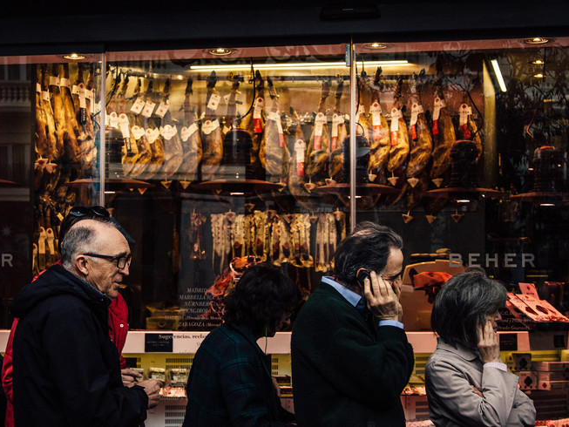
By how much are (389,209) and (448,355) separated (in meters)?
3.17

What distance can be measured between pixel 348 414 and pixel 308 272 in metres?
3.47

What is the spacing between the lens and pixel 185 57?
5.34 metres

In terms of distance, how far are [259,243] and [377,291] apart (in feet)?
11.7

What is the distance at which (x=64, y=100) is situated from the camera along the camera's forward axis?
18.5 ft

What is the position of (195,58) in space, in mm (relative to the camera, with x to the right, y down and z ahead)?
(-780, -1357, 5515)

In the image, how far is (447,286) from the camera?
2970 mm

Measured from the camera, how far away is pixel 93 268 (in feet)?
8.48

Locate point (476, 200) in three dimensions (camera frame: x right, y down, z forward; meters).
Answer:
(1.79, -0.12, 5.99)

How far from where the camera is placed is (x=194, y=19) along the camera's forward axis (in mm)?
4648

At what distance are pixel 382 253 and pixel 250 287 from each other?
0.66 meters

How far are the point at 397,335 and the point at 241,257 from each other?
3.53 meters

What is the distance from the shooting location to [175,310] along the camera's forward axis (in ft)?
18.9

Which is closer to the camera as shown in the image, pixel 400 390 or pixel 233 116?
pixel 400 390

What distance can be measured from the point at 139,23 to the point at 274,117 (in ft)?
6.14

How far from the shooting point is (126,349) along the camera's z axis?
16.2 feet

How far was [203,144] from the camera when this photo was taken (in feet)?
20.1

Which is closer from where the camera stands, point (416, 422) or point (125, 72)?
point (416, 422)

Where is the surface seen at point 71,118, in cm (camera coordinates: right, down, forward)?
(-192, -85, 560)

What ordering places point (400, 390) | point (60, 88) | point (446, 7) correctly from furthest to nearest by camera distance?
1. point (60, 88)
2. point (446, 7)
3. point (400, 390)

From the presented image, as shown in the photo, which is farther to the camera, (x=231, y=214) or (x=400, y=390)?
(x=231, y=214)

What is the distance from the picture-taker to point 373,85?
5.95 m

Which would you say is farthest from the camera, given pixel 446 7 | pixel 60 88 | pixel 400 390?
pixel 60 88
